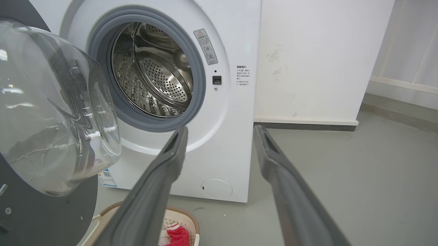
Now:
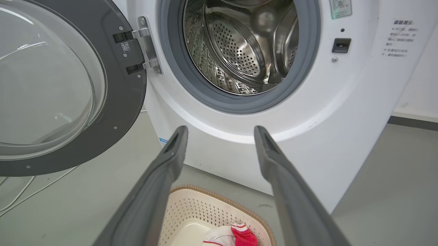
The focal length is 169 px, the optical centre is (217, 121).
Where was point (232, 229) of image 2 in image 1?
[167, 231]
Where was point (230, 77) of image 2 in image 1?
[163, 103]
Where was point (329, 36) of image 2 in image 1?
[209, 75]
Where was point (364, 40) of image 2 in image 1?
[227, 77]
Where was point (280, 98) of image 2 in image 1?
[190, 116]
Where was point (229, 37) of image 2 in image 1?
[158, 70]
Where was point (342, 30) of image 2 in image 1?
[215, 71]
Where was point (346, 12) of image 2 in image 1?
[214, 61]
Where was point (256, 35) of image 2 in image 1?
[179, 70]
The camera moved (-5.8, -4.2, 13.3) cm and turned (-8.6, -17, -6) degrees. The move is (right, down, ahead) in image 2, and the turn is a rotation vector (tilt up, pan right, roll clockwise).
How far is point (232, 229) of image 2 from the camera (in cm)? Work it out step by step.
In image 1: (167, 231)
Lens distortion: small
Corrected for the turn = (167, 231) rotated by (8.6, 17, 6) degrees = (212, 191)
Disparity in y = 191 − 229 = -38 px
Pixels from centre = 191 − 121 = 70 px
Depth = (focal length × move down − pixels from centre × move ahead) ÷ disparity = (169 × (-4.2) − 70 × 13.3) ÷ (-38) = (-709.8 − 931) ÷ (-38) = -1640.8 ÷ (-38) = 43.2 cm
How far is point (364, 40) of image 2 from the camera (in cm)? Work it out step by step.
In image 1: (227, 77)
Lens distortion: too large to triangulate
Depth by eye ≈ 23.7 cm
